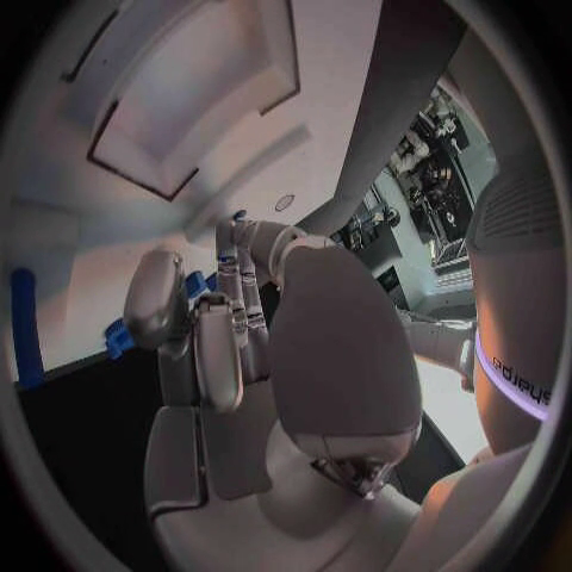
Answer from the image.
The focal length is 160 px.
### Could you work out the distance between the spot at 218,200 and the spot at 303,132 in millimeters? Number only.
68

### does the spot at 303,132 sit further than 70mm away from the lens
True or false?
True

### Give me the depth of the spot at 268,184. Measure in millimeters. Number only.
114

